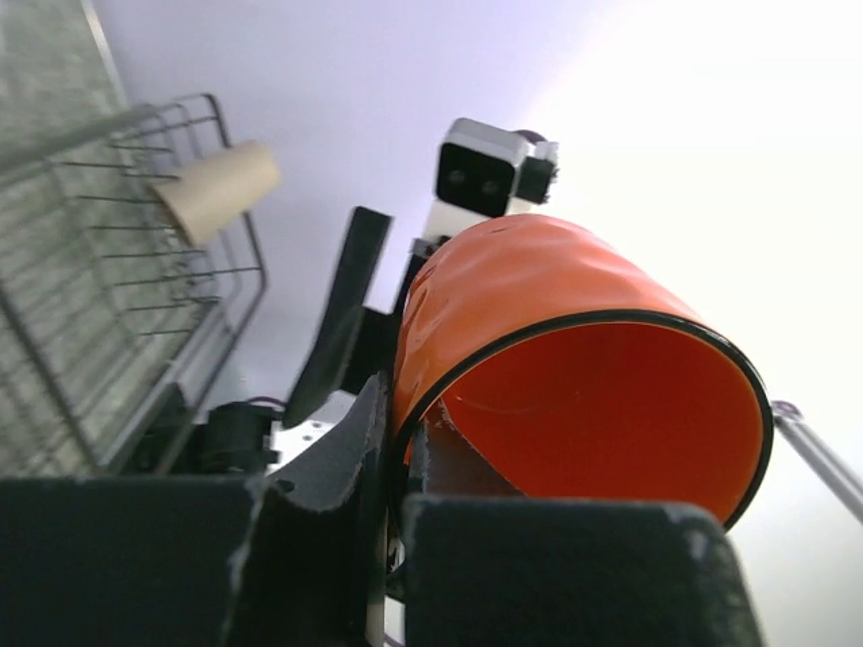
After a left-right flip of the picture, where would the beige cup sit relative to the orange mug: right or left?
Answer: right
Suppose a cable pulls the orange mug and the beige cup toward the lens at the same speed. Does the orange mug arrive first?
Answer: yes
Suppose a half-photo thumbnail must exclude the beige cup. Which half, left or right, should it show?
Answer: right
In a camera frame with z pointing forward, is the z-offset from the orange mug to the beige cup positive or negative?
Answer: positive
